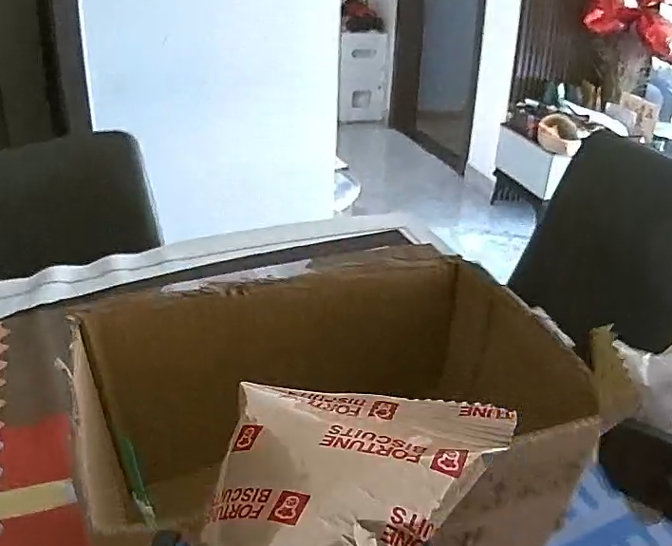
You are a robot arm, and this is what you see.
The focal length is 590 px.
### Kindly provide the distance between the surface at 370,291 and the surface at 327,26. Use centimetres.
116.4

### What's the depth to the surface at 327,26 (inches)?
52.0

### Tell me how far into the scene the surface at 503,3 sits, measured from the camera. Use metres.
2.349

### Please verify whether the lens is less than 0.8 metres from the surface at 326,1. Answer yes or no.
No.

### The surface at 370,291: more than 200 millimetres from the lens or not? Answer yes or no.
Yes.

